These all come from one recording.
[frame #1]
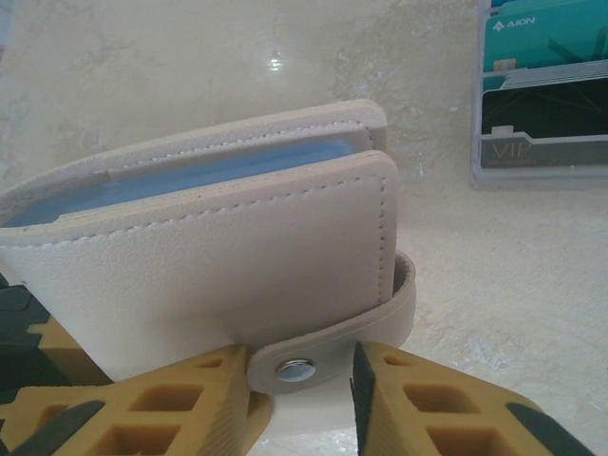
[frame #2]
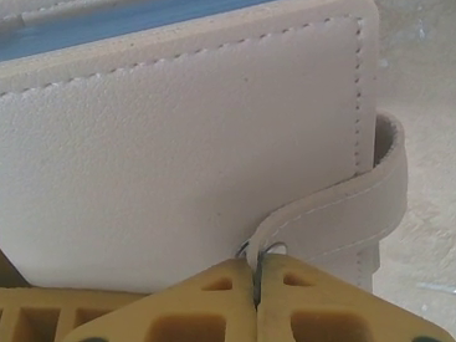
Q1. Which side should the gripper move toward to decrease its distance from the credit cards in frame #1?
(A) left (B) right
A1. B

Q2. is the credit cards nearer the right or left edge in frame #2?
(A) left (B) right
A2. A

